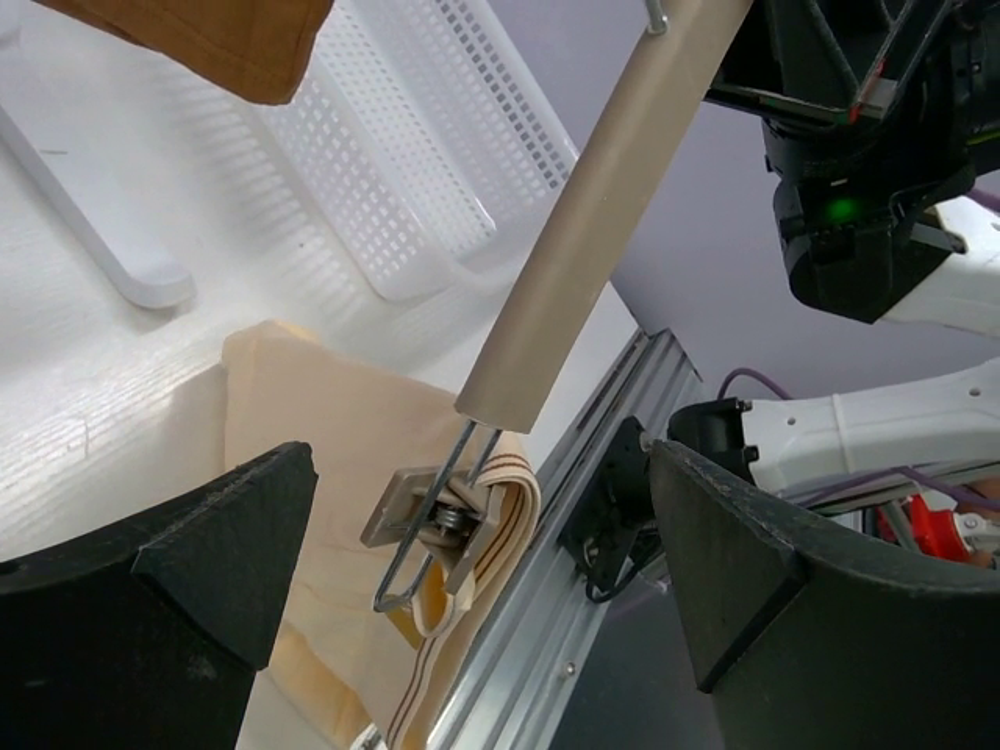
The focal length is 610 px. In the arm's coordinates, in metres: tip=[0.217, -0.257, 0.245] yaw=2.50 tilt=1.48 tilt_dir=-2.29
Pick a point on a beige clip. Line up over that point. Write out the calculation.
Beige clip: at (457, 535)
Going straight down, the gripper lands at: (480, 450)
Error right in the image ≈ 0.006 m (measured parallel to the ground, though from here the point appears left of the landing spot)
Error up in the image ≈ -0.016 m
Image right, in the arm's axes = (cos(yaw), sin(yaw)) = (cos(2.50), sin(2.50)) = (-0.801, 0.598)
Image up, in the arm's axes = (-sin(yaw), cos(yaw)) = (-0.598, -0.801)
Move = error right × image right + error up × image up = 0.006 × (-0.801, 0.598) + (-0.016) × (-0.598, -0.801) = (0.005, 0.016) m
Target = tip + move = (0.217, -0.257) + (0.005, 0.016) = (0.222, -0.241) m
Length of the move = √(0.005² + 0.016²) = 0.017 m
Lined up to begin with (within 0.02 m)? 0.017 < 0.02, so yes
